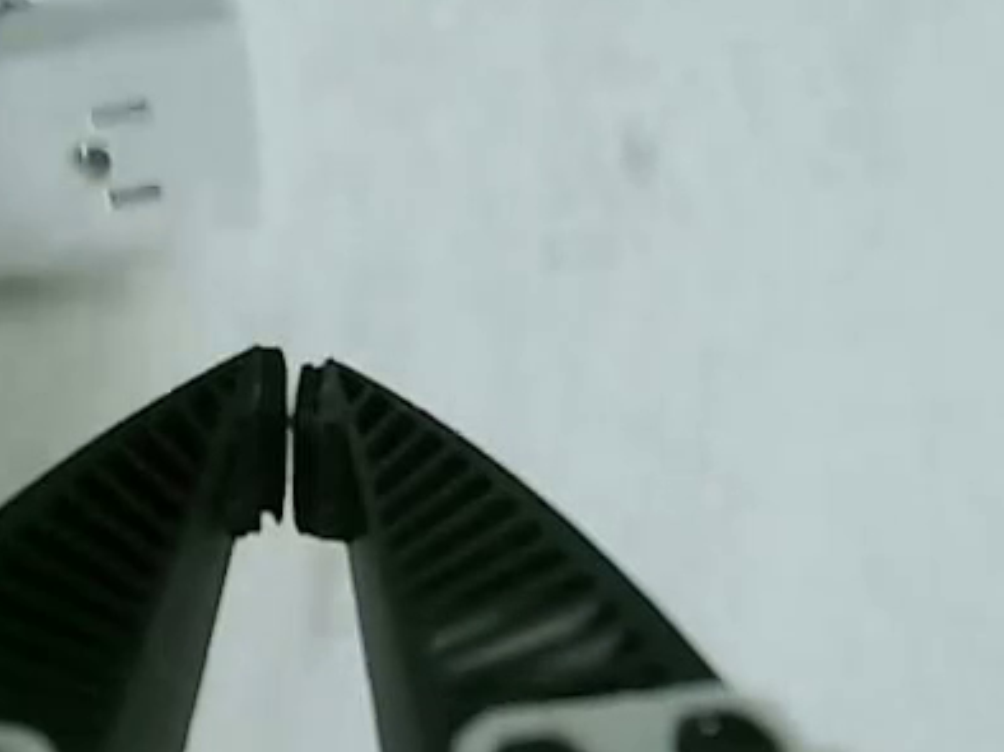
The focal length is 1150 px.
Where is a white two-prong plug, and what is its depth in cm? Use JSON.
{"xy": [42, 138], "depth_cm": 14.1}
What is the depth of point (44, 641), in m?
0.087
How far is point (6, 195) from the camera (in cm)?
14.4
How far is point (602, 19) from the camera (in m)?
0.201
